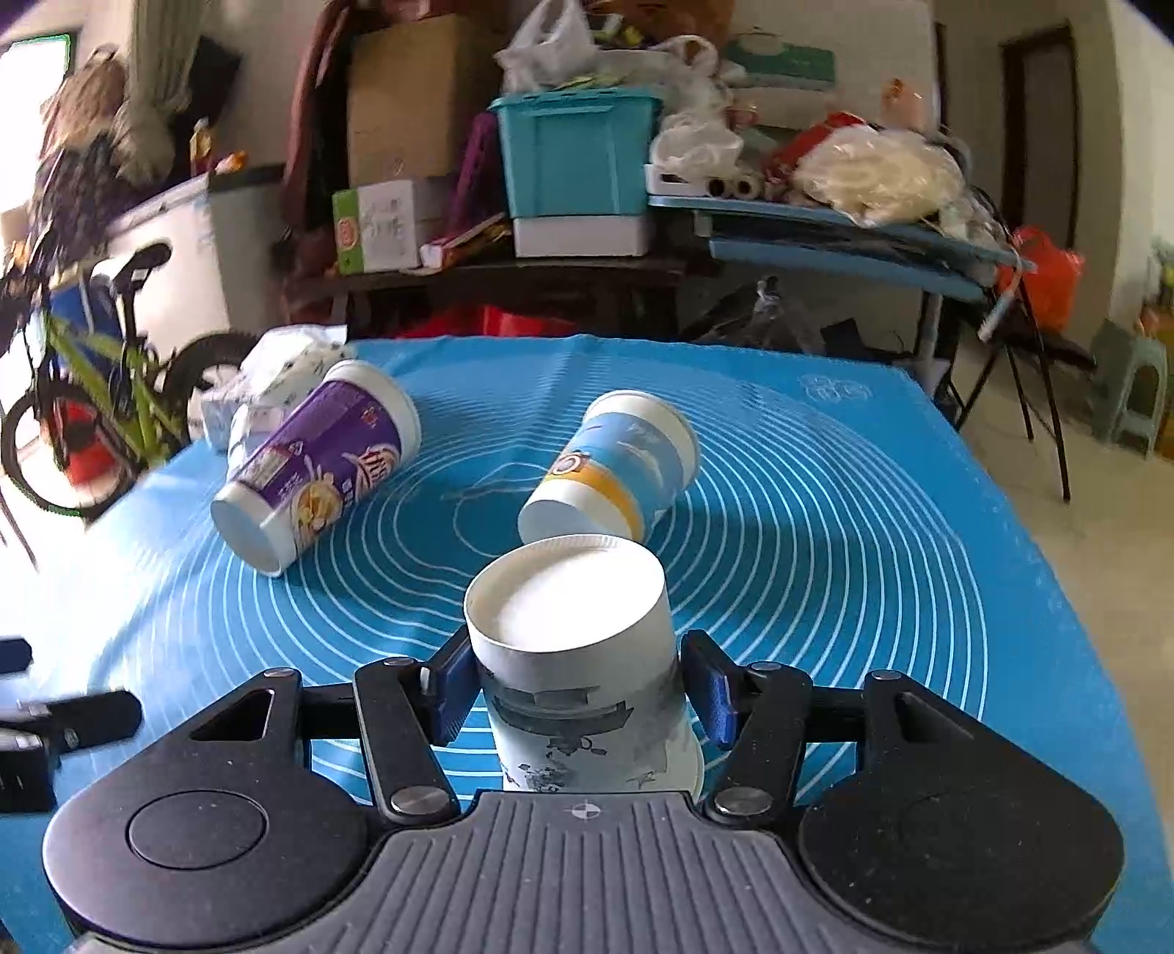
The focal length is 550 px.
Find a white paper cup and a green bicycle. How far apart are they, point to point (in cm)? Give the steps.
White paper cup: at (569, 621), depth ~ 10.9 cm
Green bicycle: at (132, 409), depth ~ 80.0 cm
Difference across the image ~ 92.4 cm
Depth difference = 80.0 - 10.9 = 69.1 cm
Distance = sqrt(difference across the image**2 + depth difference**2) = sqrt(92.4**2 + 69.1**2) = 115.4 cm
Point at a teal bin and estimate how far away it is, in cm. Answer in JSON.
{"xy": [572, 147], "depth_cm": 86.0}
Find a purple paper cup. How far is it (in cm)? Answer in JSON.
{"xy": [356, 428], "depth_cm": 27.8}
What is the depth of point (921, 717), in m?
0.076
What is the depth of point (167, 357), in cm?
118.3
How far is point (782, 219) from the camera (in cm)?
82.5
